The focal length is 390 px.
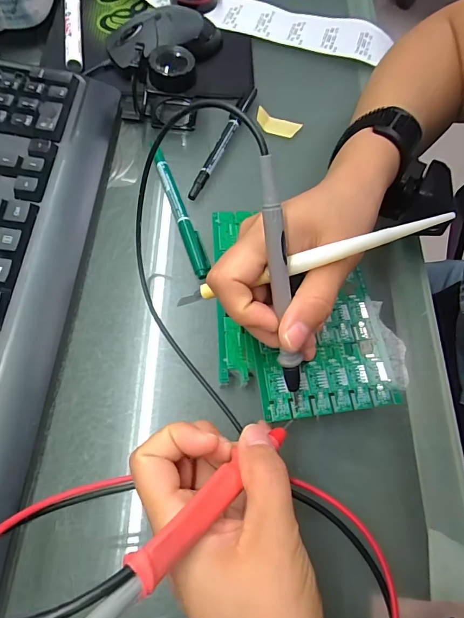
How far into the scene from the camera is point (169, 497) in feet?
0.556

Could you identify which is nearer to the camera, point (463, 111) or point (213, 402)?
point (213, 402)

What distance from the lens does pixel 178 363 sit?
270mm

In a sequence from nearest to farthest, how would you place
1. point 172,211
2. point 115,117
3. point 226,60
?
point 172,211 → point 115,117 → point 226,60

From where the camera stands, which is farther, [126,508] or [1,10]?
[1,10]

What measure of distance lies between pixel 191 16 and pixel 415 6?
184.1 cm

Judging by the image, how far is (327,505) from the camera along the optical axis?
23.4cm

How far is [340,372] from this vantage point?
251 mm

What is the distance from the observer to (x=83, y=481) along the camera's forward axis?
238 mm

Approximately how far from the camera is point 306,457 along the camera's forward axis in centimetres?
25.5

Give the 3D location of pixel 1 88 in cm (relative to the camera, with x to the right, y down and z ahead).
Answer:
(-19.0, -18.2, 32.0)

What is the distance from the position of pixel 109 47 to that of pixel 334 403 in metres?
0.387

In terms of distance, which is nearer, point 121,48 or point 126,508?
point 126,508

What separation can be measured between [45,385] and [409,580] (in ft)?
0.825

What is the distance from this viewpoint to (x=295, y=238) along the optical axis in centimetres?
20.9

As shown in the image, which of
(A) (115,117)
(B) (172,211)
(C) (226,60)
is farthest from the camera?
(C) (226,60)

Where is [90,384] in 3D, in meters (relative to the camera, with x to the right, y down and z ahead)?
(-0.095, 0.051, 0.262)

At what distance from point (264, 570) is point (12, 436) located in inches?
6.49

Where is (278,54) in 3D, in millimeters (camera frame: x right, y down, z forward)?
(49, -269, 410)

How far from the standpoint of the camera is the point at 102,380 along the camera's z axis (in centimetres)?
26.4

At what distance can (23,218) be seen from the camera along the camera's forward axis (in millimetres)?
278

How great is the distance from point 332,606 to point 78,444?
0.598 ft

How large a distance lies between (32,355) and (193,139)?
9.34 inches
